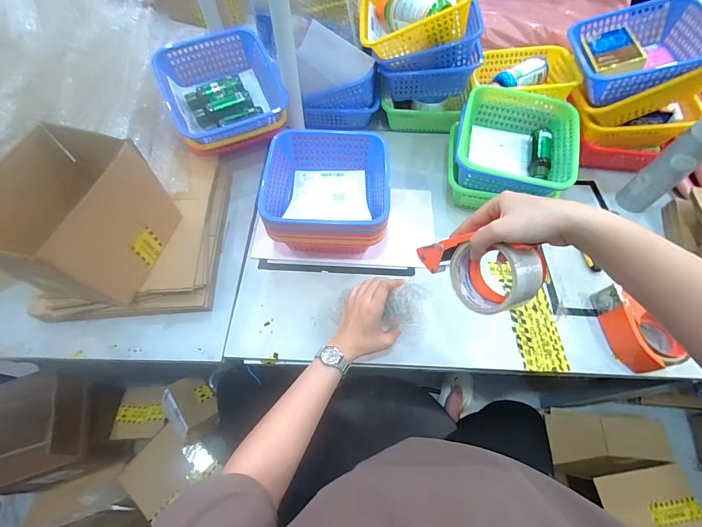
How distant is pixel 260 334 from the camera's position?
0.574 meters

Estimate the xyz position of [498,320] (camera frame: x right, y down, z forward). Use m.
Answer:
(0.267, 0.103, 0.584)

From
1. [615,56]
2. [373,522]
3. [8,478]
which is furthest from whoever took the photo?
[8,478]

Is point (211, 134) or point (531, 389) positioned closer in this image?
point (211, 134)

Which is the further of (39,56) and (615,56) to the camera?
(615,56)

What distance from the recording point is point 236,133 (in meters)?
0.669

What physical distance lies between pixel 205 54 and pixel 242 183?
282 mm

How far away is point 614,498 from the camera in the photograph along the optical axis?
0.825 meters

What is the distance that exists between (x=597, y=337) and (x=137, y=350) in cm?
81.5

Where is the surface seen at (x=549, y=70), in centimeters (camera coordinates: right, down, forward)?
(48.8, -47.5, 79.2)

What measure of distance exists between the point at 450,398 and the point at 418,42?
1066mm

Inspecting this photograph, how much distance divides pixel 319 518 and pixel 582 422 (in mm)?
1266

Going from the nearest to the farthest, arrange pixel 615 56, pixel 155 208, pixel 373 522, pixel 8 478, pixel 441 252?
pixel 373 522 → pixel 441 252 → pixel 155 208 → pixel 615 56 → pixel 8 478

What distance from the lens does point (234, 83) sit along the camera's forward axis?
2.333ft

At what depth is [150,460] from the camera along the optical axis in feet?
2.982

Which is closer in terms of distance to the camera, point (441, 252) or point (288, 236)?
point (441, 252)

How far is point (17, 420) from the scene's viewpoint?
1.028 metres

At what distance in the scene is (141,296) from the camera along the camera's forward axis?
551 millimetres

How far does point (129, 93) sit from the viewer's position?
69.2 cm

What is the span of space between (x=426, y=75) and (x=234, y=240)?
551 mm

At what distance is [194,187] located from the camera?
644 millimetres

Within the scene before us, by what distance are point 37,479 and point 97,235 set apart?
3.734ft

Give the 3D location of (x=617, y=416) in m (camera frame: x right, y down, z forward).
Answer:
(0.914, 0.524, 1.104)
